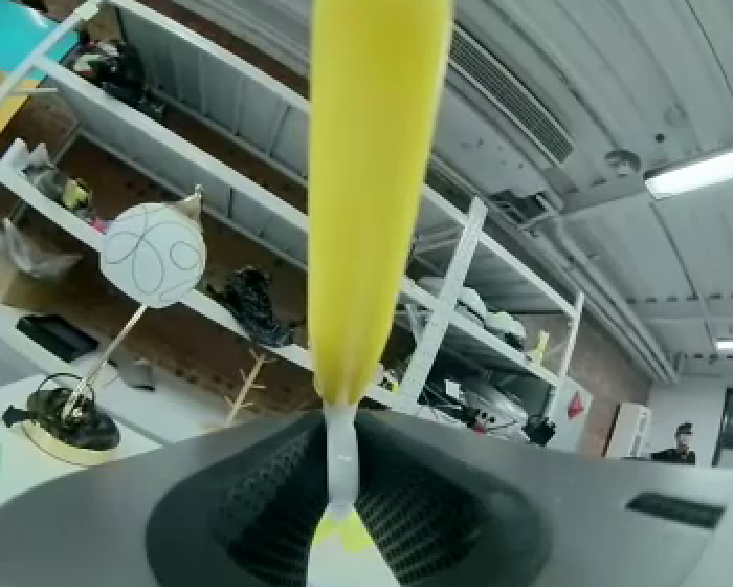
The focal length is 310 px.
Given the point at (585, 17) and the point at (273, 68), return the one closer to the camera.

the point at (585, 17)

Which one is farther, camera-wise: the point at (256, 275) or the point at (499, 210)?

the point at (499, 210)

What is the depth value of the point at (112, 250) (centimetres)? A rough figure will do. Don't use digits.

thirty-one centimetres

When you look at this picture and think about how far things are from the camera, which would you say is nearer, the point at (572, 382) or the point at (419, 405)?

the point at (419, 405)

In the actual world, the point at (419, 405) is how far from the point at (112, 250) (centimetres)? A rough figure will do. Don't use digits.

one hundred twenty-nine centimetres

